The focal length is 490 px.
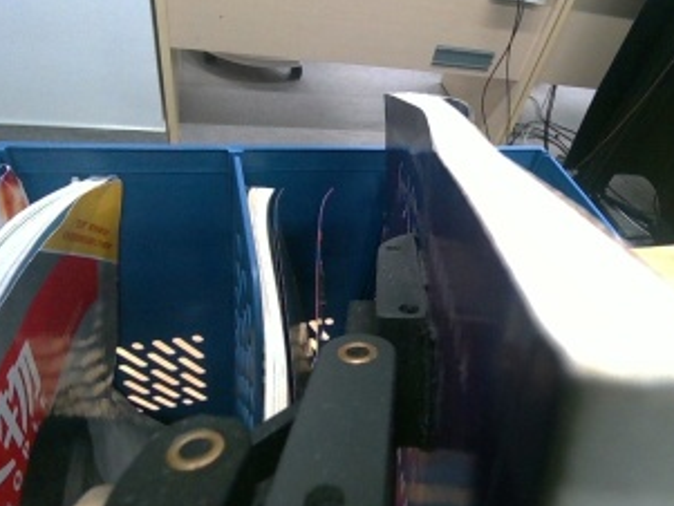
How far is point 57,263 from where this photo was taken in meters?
0.187

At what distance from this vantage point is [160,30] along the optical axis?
1332 millimetres

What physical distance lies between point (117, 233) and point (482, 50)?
1.590 meters

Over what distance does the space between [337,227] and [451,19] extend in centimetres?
143.1

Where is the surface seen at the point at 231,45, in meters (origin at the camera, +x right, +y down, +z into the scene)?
(-0.296, -0.593, 1.422)

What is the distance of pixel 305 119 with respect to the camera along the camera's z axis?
183.4 cm

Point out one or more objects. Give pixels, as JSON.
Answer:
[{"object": "held magazine", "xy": [540, 316]}]

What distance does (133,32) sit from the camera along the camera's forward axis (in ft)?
4.290

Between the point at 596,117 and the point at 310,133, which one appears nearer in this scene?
the point at 596,117

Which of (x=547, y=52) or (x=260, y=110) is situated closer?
(x=547, y=52)

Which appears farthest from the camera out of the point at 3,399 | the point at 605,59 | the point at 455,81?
the point at 455,81

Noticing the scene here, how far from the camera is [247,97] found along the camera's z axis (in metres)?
1.868

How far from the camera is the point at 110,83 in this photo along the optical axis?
140.2cm

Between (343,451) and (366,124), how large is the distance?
1.911 m

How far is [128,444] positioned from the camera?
1.022 ft

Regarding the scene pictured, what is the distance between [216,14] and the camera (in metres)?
1.346

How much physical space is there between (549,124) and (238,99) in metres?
1.258

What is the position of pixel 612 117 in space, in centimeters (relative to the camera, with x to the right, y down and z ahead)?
(89.3, -44.0, 147.6)
